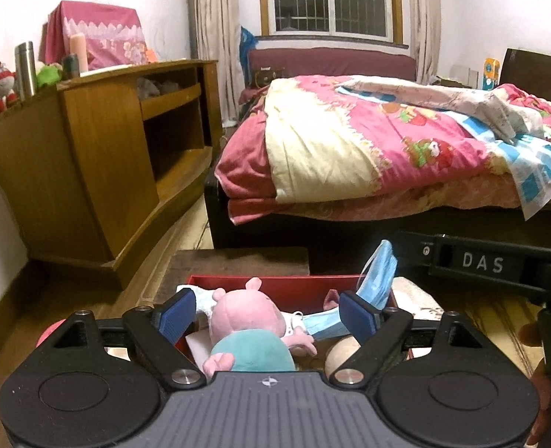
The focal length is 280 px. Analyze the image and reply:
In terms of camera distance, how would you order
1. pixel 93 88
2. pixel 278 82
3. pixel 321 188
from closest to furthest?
pixel 321 188
pixel 93 88
pixel 278 82

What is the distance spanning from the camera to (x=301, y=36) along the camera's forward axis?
2385mm

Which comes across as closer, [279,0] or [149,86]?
[149,86]

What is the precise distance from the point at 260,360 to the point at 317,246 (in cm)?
36.5

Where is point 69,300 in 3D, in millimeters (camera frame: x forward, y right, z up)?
(715, -694, -256)

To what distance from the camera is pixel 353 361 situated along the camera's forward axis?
66 mm

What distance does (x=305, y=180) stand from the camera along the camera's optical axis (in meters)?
0.458

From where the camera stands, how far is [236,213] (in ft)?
1.658

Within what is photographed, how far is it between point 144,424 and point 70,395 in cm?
2.1

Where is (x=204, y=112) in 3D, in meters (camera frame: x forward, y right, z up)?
(1.415, -0.391, 0.619)

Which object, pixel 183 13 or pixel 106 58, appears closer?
pixel 106 58

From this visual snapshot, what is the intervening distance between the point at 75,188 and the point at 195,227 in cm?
54.9

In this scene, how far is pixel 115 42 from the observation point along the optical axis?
3.176 feet

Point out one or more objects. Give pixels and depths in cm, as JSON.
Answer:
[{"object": "pink quilt", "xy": [381, 137], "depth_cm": 47.0}, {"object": "blue face mask", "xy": [377, 277], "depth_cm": 32.9}, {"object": "patterned cloth", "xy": [418, 296], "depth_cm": 40.4}, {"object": "teal shirt", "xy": [248, 337], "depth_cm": 21.3}, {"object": "brown mat", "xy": [240, 259], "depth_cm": 52.0}, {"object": "red box", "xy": [299, 289], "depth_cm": 37.7}]

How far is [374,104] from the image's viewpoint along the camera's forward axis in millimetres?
530

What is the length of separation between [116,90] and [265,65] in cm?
210.2

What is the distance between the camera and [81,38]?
598 millimetres

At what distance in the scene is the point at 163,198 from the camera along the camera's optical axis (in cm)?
99.8
